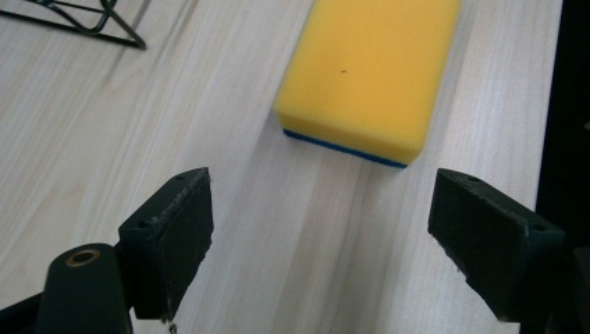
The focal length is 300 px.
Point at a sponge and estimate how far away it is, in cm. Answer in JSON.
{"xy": [369, 74], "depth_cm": 13.7}
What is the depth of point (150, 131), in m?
0.182
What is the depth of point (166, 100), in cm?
18.6
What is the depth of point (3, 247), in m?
0.174
